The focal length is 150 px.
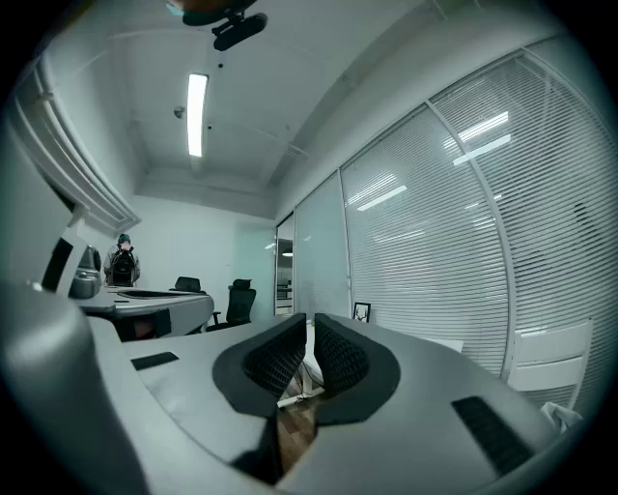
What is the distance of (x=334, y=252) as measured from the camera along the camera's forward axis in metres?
1.54

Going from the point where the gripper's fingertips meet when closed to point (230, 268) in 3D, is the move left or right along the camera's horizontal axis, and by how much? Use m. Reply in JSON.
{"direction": "left", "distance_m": 1.588}

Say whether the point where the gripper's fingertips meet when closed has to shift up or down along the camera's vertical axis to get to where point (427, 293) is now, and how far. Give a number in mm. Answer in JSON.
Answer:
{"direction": "down", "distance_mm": 259}

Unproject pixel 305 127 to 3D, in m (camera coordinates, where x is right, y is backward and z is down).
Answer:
(-0.079, -2.096, -1.992)

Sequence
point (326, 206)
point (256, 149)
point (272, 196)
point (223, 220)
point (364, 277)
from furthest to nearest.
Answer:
1. point (272, 196)
2. point (223, 220)
3. point (256, 149)
4. point (326, 206)
5. point (364, 277)

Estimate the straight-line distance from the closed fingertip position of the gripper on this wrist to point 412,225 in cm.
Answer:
107.7

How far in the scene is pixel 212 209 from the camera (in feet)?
8.88

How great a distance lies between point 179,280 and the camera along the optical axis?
1555mm

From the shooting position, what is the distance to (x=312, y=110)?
1701 millimetres

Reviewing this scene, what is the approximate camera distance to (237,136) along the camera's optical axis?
83.47 inches

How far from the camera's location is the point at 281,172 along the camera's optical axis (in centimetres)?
316.6

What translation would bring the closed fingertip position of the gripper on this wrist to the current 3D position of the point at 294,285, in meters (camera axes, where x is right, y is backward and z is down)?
(-0.248, -2.126, 0.598)

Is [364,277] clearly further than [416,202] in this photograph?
Yes

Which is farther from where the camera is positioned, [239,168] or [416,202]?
[239,168]

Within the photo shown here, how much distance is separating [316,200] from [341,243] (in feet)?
2.64

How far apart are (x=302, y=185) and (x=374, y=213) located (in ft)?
5.02

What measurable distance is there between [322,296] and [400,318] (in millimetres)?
912

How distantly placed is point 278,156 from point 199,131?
149.9 centimetres

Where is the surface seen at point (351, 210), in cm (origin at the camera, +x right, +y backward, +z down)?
(40.5, -140.3, -33.7)

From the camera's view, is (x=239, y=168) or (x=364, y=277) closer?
(x=364, y=277)

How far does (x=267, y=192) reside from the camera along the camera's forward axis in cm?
343.1

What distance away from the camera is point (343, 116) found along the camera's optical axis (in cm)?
158.5

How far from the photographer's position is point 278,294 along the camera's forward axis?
10.346 feet

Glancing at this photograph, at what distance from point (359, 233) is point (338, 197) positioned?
1.753ft

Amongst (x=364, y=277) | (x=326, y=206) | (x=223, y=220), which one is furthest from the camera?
(x=223, y=220)

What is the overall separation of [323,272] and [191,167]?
3580 millimetres

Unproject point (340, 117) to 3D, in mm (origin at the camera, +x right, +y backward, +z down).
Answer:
(419, -1634, -1763)
